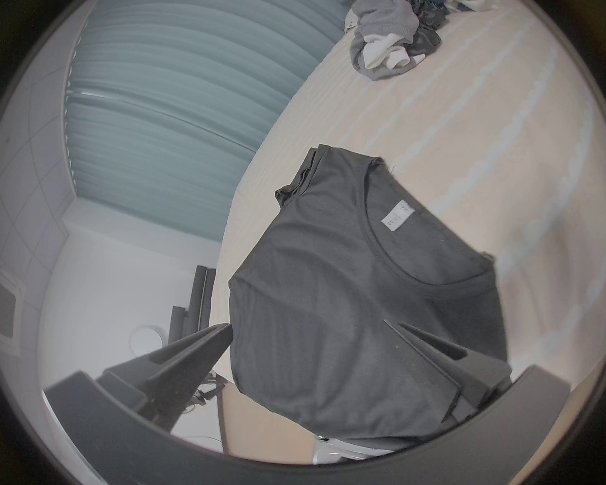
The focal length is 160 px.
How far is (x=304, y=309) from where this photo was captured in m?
0.231

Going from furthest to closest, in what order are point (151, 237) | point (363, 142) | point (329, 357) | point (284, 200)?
point (151, 237) > point (284, 200) > point (363, 142) > point (329, 357)

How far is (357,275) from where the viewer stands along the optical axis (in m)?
0.176

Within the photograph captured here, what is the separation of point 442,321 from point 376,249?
0.094 meters

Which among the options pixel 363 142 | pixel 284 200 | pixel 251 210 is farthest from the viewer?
pixel 251 210

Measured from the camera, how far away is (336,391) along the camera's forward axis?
0.144m

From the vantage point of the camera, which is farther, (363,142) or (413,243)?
(363,142)

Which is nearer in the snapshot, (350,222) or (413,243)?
(413,243)

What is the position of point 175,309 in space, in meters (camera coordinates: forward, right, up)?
(1.615, -1.560, -0.823)

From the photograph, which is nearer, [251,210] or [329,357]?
[329,357]

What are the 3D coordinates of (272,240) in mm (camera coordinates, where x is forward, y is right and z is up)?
(389, -72, 5)

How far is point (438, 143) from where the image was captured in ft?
0.439

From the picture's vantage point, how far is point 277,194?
0.379 m

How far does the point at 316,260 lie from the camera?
24.2 cm

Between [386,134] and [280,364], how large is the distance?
1.304ft

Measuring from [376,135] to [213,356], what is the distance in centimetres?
31.3

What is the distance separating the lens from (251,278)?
0.431m

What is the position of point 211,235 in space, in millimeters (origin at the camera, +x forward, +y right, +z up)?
(2327, -1399, 110)

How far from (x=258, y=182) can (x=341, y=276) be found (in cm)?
71.1

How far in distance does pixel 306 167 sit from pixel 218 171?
1608mm

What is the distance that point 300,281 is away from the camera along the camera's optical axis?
0.848 ft

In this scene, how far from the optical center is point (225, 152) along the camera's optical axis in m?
1.381

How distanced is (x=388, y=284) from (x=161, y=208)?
255.3 cm
